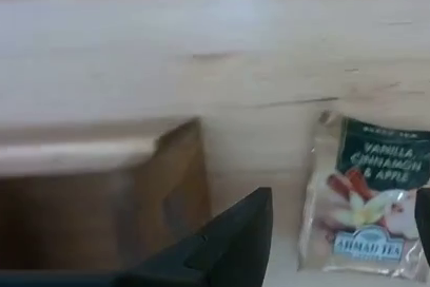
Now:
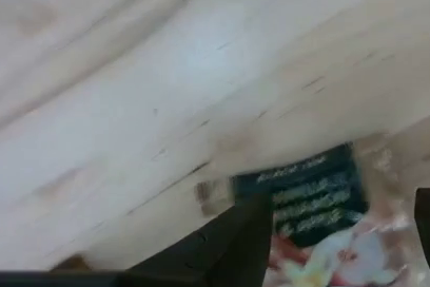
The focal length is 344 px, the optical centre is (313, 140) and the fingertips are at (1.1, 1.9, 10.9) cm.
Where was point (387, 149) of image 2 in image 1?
out of view
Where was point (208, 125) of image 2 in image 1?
[353, 72]
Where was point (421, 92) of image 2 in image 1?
out of view
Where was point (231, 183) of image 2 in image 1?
[343, 122]
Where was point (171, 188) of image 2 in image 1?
[300, 103]
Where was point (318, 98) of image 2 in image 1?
out of view
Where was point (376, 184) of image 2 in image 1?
out of view
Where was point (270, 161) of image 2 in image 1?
[379, 120]
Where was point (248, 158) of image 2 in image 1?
[366, 110]
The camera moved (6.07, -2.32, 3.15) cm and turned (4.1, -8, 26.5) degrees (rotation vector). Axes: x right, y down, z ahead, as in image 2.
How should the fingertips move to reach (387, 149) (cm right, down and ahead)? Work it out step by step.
Same point in image 1: out of view, so can't triangulate
Depth by eye ≈ 11.7 cm
Right of the camera = (x - centre x) × depth / focal length = (387 - 313) × 11.7 / 344 = 2.5 cm
Down from the camera = (y - centre y) × depth / focal length = (149 - 140) × 11.7 / 344 = 0.3 cm
From the fingertips = (right, down, depth) - fingertips = (2.5, 0.3, 11.7) - (1.1, 1.9, 10.9) = (1.4, -1.6, 0.8) cm
Would the fingertips close on that exact spot? maybe
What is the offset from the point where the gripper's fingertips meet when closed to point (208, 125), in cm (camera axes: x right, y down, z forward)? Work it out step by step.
Same point in image 1: (353, 72)
Lens distortion: small
With the camera's turn undone = (353, 72) rotated by (-4.1, 8, -26.5) degrees = (371, 74)
Disparity in x = 371 - 208 = 163 px
Pixels from centre = 371 - 313 = 58 px
Depth = (focal length × move right - pixels from centre × move ahead) / disparity = (344 × 6.07 - 58 × 3.15) / 163 = (2088.08 - 182.7) / 163 = 1905.38 / 163 = 11.7 cm
Right of the camera = (x - centre x) × depth / focal length = (208 - 313) × 11.7 / 344 = -3.6 cm
Down from the camera = (y - centre y) × depth / focal length = (125 - 140) × 11.7 / 344 = -0.5 cm
From the fingertips = (right, down, depth) - fingertips = (-3.6, -0.5, 11.7) - (1.1, 1.9, 10.9) = (-4.7, -2.4, 0.8) cm
Would the fingertips close on that exact spot? no
